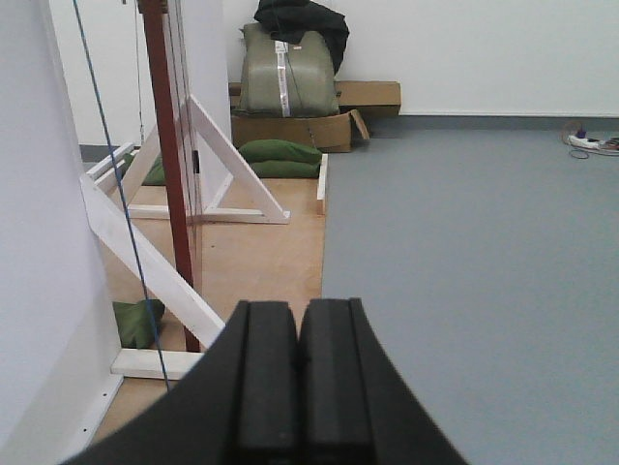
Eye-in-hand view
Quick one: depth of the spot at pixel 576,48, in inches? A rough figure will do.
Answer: Depth: 123 in.
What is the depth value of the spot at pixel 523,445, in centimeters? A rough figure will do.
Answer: The depth is 112 cm.
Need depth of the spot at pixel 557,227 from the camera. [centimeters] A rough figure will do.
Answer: The camera is 209 cm from the spot at pixel 557,227.
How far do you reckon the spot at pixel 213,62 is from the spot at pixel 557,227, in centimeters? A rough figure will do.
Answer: roughly 168 cm
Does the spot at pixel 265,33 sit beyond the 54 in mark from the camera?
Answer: Yes
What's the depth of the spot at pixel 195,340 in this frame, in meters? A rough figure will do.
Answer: 1.33 m from the camera.
